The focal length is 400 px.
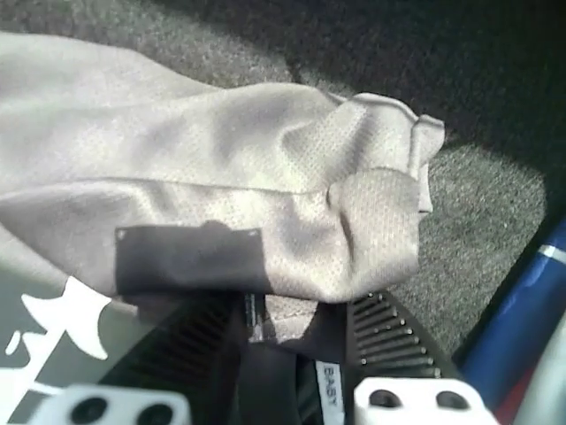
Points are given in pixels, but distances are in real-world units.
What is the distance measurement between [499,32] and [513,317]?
106 millimetres

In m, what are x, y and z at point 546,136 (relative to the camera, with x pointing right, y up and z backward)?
(0.103, 0.027, -0.155)

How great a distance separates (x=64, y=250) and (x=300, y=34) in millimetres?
111

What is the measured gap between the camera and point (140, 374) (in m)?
0.083

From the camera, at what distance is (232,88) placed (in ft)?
0.477

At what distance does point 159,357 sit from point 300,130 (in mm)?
81

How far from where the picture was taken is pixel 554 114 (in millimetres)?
154

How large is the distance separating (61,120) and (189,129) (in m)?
0.040

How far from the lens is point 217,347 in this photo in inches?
3.76

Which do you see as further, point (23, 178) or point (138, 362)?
point (23, 178)

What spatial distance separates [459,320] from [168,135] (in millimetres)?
134

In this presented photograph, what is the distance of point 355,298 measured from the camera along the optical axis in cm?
11.3

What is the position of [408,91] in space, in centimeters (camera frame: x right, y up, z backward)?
(4.8, 4.3, -15.0)

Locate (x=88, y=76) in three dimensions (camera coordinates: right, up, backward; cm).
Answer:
(-6.2, 4.2, -13.2)

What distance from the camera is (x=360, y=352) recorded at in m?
0.091

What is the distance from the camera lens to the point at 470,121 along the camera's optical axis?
0.153m

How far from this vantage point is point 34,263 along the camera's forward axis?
0.448 feet

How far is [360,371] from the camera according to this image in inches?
3.35

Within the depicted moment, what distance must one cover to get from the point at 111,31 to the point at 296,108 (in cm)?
7.1

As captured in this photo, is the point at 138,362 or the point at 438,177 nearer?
the point at 138,362

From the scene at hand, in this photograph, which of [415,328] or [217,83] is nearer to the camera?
[415,328]
